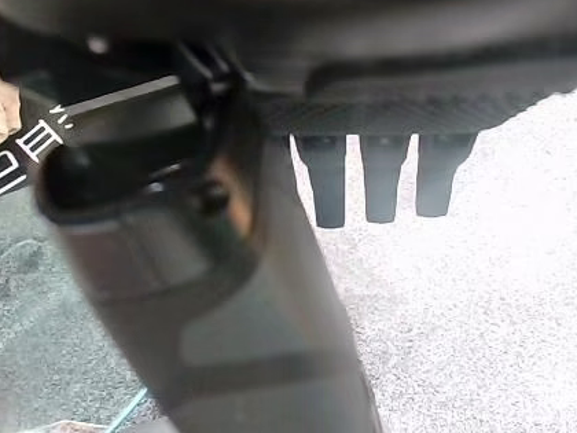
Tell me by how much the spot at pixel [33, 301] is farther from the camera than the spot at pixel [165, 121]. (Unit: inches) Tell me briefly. Approximately 22.1 inches.
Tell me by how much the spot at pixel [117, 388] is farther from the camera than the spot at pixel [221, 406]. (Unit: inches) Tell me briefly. Approximately 19.6 inches.
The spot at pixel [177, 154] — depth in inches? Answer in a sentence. I'd estimate 2.3 inches.
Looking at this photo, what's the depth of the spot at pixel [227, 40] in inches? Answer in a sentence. Its depth is about 2.2 inches.
